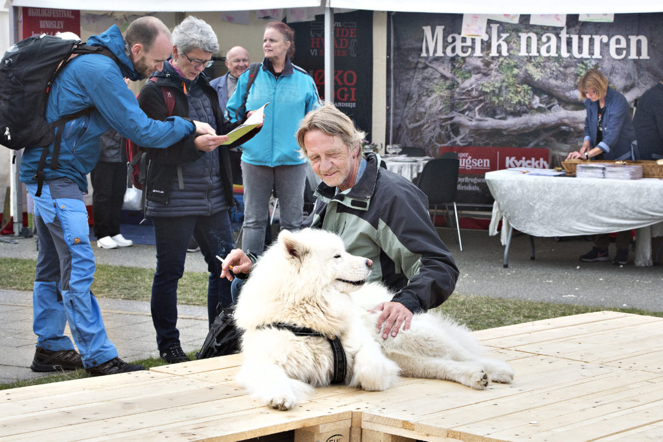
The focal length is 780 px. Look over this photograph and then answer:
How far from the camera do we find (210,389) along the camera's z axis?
3.14m

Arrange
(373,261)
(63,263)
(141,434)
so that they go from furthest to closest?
(63,263) → (373,261) → (141,434)

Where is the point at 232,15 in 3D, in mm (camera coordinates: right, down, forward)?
(-1428, -2958, 11258)

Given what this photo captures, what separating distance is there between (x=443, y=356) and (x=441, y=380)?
5.1 inches

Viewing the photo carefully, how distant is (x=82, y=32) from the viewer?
11.4m

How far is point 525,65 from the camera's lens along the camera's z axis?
35.6ft

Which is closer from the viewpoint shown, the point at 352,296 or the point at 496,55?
the point at 352,296

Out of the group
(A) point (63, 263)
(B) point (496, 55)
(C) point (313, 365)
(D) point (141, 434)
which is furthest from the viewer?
(B) point (496, 55)

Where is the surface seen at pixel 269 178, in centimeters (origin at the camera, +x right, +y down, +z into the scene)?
(-59, -40, 740)

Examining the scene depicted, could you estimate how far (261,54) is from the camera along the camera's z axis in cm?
1110

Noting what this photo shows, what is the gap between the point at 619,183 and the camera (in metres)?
8.40

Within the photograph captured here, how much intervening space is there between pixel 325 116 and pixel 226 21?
27.5ft

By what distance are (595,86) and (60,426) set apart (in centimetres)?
831

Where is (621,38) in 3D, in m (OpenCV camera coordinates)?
(3.81, -2.39, 10.27)

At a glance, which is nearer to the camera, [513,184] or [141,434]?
[141,434]

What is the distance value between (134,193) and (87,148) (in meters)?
7.15

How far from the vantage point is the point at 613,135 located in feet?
30.9

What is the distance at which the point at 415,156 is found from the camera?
36.6ft

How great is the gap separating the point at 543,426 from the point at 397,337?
78 centimetres

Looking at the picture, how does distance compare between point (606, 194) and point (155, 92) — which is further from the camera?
point (606, 194)

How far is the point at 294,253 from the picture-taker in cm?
299

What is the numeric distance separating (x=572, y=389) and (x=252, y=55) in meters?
8.76

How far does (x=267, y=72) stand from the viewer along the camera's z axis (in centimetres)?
746
